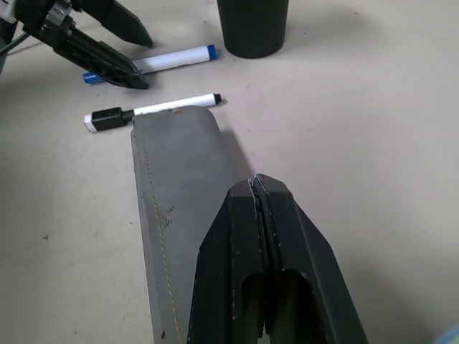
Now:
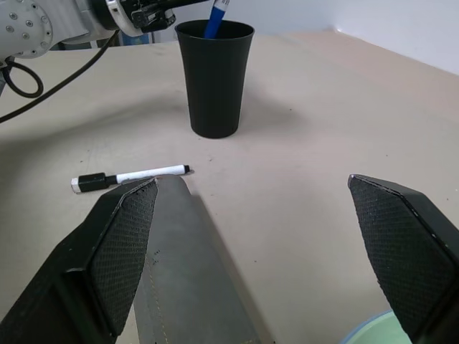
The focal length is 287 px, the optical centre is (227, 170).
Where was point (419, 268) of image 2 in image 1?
on the gripper
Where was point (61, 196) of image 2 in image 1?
[76, 136]
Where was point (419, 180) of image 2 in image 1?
out of view
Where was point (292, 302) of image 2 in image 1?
[351, 275]
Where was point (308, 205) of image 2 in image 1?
[377, 142]
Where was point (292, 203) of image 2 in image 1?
[355, 139]
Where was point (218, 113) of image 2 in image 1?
[257, 23]
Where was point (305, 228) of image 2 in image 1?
[372, 174]
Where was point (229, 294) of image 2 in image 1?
hidden
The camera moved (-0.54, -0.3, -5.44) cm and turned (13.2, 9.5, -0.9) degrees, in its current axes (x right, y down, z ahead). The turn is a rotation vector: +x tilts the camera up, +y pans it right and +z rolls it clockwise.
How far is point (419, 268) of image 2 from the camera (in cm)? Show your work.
Match in image 1: it moves with the camera, so can't triangulate
Estimated depth ~ 6.6 cm
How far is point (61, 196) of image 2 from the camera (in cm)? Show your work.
Match in image 1: (76, 136)
Lens distortion: small
Corrected for the turn = (76, 136) rotated by (-13.2, -9.5, 0.9) degrees = (9, 199)
Shift in x = 9 - 61 = -52 px
Pixels from centre = 9 - 227 = -218 px
Depth = (focal length * move right - pixels from centre * move ahead) / shift = (287 * (-0.54) - (-218) * (-5.44)) / (-52) = (-154.98 - 1185.92) / (-52) = -1340.9 / (-52) = 25.8 cm
